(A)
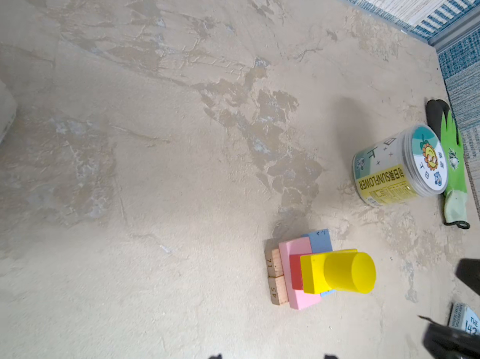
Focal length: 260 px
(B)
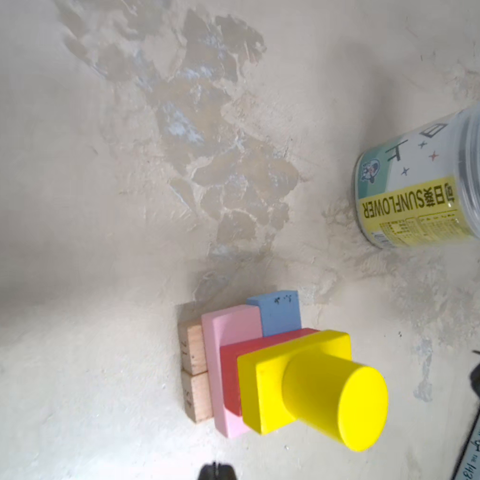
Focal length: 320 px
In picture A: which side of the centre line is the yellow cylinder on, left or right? Right
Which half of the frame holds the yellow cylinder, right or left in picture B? Right
